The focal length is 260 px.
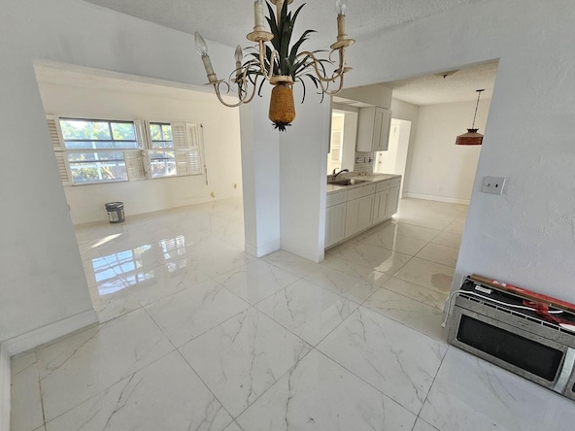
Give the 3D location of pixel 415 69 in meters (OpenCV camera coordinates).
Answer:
(1.03, -1.18, 2.11)

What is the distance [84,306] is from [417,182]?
7.40 metres

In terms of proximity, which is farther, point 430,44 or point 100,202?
point 100,202

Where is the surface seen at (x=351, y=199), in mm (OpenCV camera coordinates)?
(910, -227, 3707)

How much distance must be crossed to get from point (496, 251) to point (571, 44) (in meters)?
1.34

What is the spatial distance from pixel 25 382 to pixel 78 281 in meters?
0.69

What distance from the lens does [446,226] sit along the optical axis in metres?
4.71

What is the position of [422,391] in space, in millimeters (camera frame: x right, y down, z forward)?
(827, 1080, 1568)

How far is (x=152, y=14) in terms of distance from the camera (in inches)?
77.4

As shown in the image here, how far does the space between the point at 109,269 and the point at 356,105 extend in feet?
14.4

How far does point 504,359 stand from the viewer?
5.69ft

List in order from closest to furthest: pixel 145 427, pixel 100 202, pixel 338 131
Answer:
pixel 145 427
pixel 100 202
pixel 338 131

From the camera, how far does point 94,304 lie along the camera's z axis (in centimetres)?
237

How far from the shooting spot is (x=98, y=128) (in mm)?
4862

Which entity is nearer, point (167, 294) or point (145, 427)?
point (145, 427)

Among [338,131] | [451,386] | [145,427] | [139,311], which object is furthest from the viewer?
[338,131]

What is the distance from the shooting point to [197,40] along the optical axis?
1.24 m

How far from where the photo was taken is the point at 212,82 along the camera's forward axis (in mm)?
1249

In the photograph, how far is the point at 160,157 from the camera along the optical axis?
18.8ft

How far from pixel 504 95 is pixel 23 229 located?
3.40 metres

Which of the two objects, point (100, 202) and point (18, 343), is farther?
point (100, 202)

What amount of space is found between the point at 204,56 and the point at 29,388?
2.24m

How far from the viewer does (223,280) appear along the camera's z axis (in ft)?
9.23
